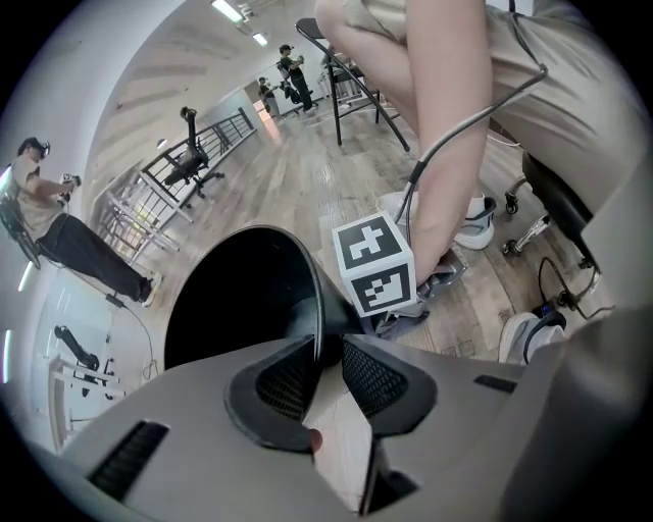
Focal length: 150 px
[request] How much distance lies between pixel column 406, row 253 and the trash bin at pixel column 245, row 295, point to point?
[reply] 9.0in
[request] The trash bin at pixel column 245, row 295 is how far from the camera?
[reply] 8.8in
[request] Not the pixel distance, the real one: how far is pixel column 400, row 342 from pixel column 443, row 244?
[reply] 8.2in
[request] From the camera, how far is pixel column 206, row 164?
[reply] 56.3in
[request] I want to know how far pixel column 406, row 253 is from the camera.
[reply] 4.3in
